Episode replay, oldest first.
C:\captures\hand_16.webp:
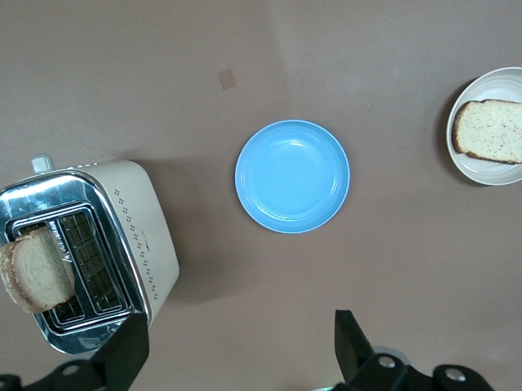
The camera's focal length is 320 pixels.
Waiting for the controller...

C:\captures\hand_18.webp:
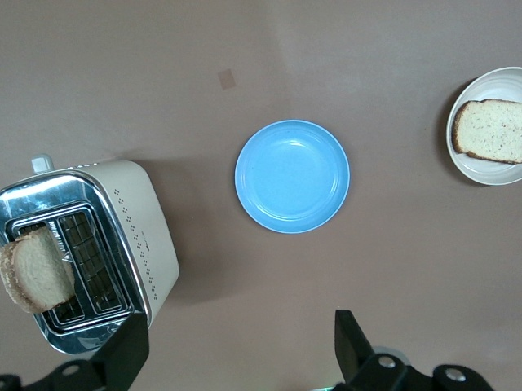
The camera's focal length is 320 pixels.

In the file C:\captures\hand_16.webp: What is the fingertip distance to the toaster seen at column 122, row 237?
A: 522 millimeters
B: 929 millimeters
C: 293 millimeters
C
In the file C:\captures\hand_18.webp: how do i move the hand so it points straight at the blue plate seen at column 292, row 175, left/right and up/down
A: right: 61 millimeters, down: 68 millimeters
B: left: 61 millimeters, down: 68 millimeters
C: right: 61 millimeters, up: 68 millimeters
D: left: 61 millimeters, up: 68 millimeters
C
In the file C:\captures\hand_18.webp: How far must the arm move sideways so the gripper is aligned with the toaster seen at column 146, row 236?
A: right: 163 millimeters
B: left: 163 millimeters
B
